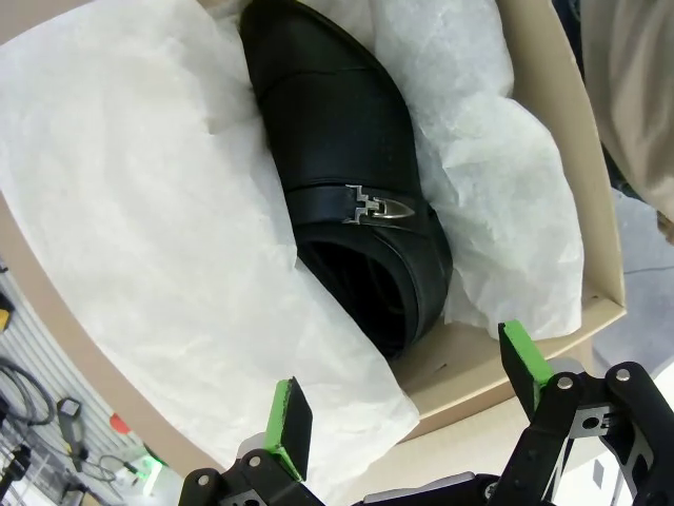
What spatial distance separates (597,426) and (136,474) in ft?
2.576

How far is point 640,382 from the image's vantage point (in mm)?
79

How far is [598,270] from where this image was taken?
0.829 feet

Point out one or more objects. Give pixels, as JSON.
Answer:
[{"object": "tissue paper", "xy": [137, 211]}]

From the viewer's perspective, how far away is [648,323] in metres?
1.076

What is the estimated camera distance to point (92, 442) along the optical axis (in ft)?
2.056

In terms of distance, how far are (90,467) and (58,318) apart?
0.570 metres

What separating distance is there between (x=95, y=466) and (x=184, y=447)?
0.459 meters

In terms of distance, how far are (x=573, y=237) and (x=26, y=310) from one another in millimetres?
765

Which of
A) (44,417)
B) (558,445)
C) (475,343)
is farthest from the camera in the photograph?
(44,417)

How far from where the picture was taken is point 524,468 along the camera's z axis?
0.066 m

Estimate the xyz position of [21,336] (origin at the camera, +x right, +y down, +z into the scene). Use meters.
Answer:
(-0.603, 0.121, 0.521)

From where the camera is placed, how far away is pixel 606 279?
0.249 metres

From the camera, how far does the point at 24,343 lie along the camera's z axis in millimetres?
527

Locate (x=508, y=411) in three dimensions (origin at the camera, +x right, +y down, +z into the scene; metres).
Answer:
(0.161, 0.138, 0.336)

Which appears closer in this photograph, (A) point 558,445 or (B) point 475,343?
(A) point 558,445

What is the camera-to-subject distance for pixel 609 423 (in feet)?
0.268

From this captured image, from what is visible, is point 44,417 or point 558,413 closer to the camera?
point 558,413
